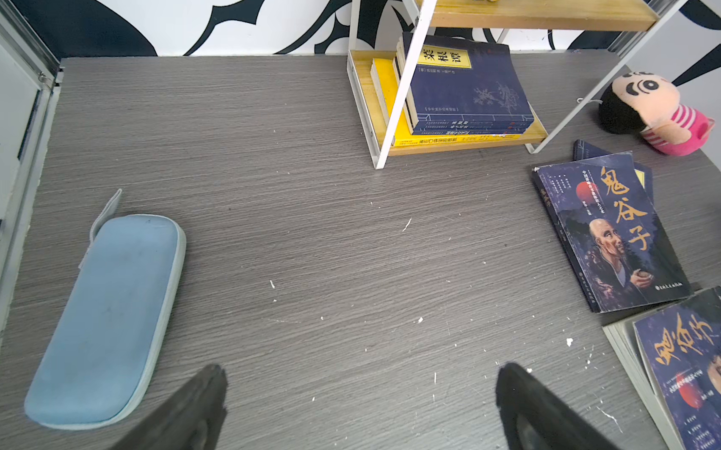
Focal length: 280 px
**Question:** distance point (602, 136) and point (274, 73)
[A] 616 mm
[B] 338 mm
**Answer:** [A] 616 mm

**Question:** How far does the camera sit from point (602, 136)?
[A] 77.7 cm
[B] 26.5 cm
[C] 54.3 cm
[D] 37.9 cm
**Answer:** [C] 54.3 cm

